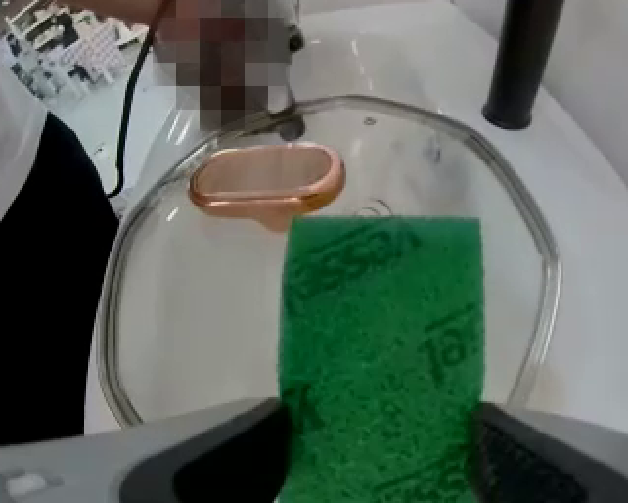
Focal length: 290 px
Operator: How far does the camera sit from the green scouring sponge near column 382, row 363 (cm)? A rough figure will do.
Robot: 9 centimetres
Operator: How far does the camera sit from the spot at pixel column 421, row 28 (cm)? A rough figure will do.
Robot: 34 centimetres
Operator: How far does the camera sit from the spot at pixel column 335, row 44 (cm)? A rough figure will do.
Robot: 36 centimetres
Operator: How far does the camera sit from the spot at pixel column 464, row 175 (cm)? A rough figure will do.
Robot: 20 centimetres
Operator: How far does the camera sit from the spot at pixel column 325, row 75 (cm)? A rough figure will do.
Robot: 32 centimetres
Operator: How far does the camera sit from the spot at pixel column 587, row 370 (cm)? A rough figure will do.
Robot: 11 centimetres
